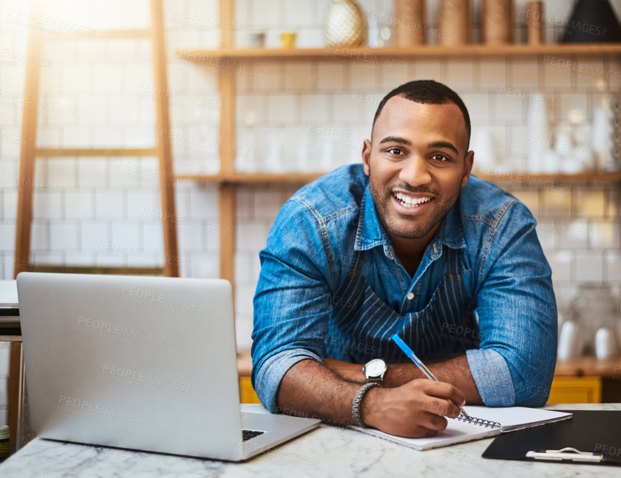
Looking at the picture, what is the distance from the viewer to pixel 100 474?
2.80 ft

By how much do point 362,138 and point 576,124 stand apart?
1077 mm

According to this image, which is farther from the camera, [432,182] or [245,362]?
[245,362]

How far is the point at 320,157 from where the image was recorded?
291cm

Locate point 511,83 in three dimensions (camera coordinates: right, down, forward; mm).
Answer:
(1022, -790, 3010)

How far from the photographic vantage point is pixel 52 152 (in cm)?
289

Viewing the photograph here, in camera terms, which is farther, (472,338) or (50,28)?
(50,28)

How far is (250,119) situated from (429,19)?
104 centimetres

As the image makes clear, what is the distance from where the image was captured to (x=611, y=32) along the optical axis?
2791 millimetres

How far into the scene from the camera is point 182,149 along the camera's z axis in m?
3.10

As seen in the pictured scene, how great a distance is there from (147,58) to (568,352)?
255 centimetres

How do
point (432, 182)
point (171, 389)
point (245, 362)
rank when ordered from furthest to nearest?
point (245, 362) > point (432, 182) > point (171, 389)

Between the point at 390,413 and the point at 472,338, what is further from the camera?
the point at 472,338

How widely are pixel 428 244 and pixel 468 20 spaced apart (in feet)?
5.61

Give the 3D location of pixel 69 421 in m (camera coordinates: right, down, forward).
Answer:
(-0.40, 0.30, 0.97)

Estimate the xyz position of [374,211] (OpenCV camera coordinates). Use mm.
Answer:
(167, -71, 1541)

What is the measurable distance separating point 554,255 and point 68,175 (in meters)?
2.59

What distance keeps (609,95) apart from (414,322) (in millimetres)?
2127

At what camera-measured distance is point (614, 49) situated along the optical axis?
272cm

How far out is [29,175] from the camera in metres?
2.82

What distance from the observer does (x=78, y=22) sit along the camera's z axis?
3125 mm

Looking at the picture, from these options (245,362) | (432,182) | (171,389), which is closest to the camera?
(171,389)

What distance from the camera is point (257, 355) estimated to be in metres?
1.32
